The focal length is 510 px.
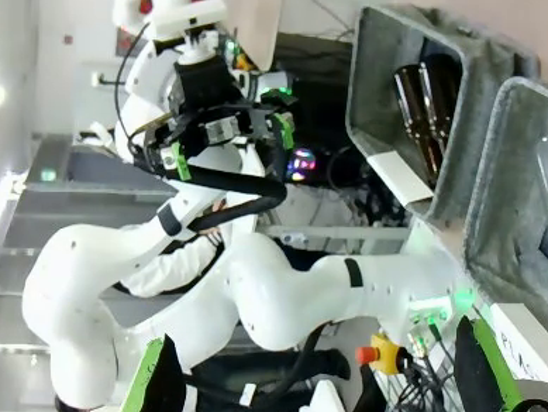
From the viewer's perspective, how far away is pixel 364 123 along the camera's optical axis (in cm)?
80.2

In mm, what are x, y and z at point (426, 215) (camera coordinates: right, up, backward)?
(183, -10, -599)

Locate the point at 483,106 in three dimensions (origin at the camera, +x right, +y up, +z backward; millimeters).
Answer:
(227, 110, -518)

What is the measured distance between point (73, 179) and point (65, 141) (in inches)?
28.86

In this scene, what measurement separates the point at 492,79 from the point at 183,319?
0.59 meters

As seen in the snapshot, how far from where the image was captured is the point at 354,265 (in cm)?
86.7

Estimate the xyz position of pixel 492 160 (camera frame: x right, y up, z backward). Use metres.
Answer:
(0.215, 0.046, -0.473)

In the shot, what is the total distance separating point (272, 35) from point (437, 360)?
1.18m

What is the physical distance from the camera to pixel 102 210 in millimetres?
4678

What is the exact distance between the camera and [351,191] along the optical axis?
2.81 metres

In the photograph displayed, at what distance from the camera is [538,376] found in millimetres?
419

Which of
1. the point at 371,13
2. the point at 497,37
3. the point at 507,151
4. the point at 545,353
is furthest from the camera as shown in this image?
the point at 371,13

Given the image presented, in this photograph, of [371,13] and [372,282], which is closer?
[371,13]

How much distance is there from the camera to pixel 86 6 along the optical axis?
4.90 metres

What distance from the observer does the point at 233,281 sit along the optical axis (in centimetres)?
81.0

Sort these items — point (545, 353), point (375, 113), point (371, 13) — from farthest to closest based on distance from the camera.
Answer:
point (375, 113) > point (371, 13) > point (545, 353)

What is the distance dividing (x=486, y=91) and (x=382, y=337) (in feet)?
2.16

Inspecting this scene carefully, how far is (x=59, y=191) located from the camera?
4805 millimetres

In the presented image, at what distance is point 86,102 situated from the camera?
540.6cm

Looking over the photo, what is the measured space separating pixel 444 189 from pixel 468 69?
144 millimetres

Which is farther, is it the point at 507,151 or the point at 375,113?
the point at 375,113

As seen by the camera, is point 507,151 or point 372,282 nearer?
point 507,151

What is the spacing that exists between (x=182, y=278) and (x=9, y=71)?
3107 millimetres
